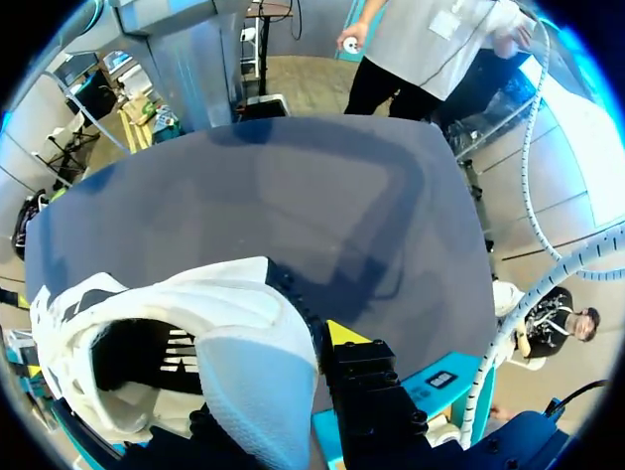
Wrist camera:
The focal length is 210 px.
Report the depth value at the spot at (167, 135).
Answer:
The picture puts the spot at (167, 135) at a depth of 84.6 centimetres.
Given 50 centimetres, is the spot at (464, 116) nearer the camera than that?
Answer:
nope
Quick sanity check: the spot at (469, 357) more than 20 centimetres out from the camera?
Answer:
yep
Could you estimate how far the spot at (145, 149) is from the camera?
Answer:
The spot at (145, 149) is at a depth of 36.2 centimetres.
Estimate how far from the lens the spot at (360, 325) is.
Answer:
From the look of it, the spot at (360, 325) is 35.7 centimetres from the camera.
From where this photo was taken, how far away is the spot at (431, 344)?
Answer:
Looking through the camera, the spot at (431, 344) is about 37.1 centimetres away.
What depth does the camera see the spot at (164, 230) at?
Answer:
From the look of it, the spot at (164, 230) is 33.4 centimetres from the camera.
